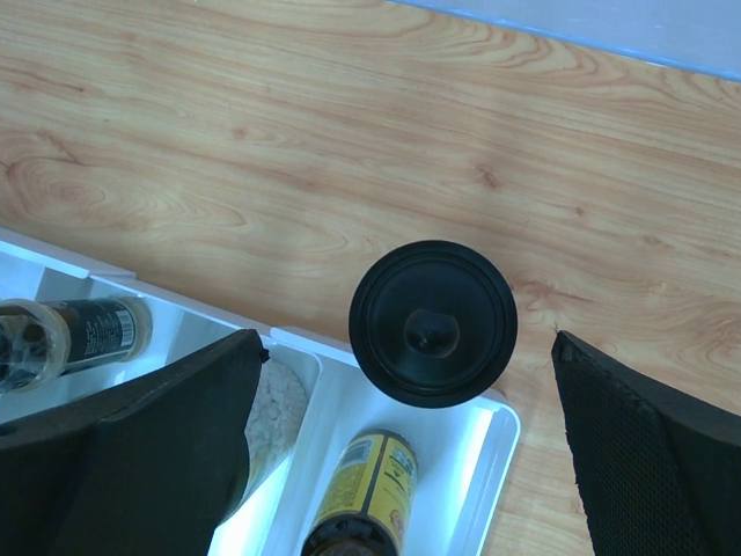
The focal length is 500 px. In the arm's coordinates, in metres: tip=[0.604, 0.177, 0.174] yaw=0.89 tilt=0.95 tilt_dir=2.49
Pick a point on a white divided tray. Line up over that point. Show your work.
White divided tray: pixel (461, 437)
Going straight down, the gripper lands at: (407, 336)
Offset right in the picture ≈ 0.023 m
Offset up in the picture ≈ -0.061 m
Picture right, in the arm's axes = (cos(yaw), sin(yaw)) = (cos(0.89), sin(0.89)) = (0.629, 0.777)
Picture up, in the arm's axes = (-sin(yaw), cos(yaw)) = (-0.777, 0.629)
Move = offset right × picture right + offset up × picture up = 0.023 × (0.629, 0.777) + (-0.061) × (-0.777, 0.629) = (0.062, -0.020) m
New position = tip + move = (0.604, 0.177) + (0.062, -0.020) = (0.666, 0.157) m
Length of the move = √(0.062² + (-0.020)²) = 0.065 m
Lined up before moving (within 0.02 m)? 0.065 ≥ 0.02, so no
